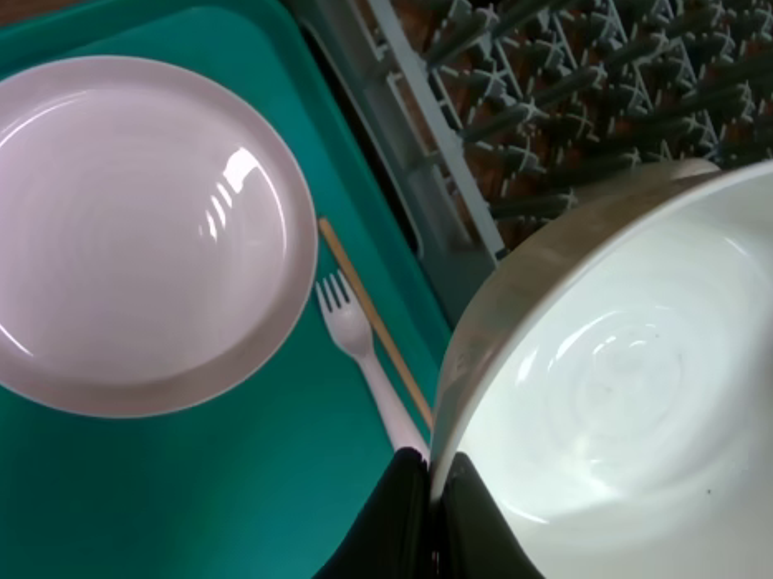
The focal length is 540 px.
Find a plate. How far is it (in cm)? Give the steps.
Position in the image: (111, 217)
Opposite edges: (112, 57), (112, 416)
Size in pixels = 416 − 57 = 359 px
Physical size ≈ 18.5 cm
Depth = focal length × physical size / size in pixels = 540 × 18.5 / 359 = 27.8 cm
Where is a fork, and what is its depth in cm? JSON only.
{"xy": [340, 308], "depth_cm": 33.6}
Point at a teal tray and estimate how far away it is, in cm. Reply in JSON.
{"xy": [216, 490], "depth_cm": 31.9}
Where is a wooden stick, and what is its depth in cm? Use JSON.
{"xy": [325, 224], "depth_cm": 33.1}
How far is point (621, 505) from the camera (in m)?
0.140
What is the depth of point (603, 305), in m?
0.124
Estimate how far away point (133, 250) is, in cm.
29.1
